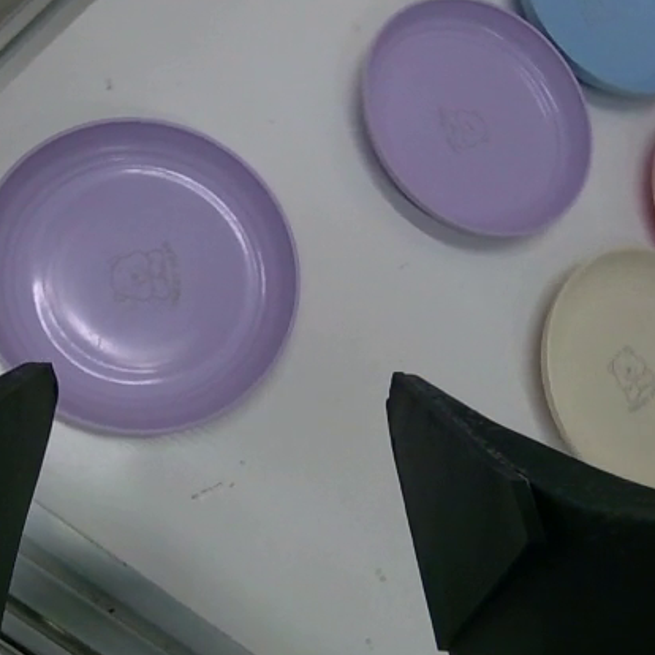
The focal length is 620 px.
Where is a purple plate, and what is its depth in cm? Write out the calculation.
Location: (135, 261)
Opposite edges: (20, 161), (252, 386)
Size in pixels = √((252 - 20)² + (386 - 161)²) = 323 px
True size ≈ 19.7 cm
Depth = focal length × true size / size in pixels = 620 × 19.7 / 323 = 37.8 cm
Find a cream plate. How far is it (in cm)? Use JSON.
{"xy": [644, 348], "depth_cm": 48.7}
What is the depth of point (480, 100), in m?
0.494
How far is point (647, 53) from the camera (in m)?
0.550
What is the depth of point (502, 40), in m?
0.504
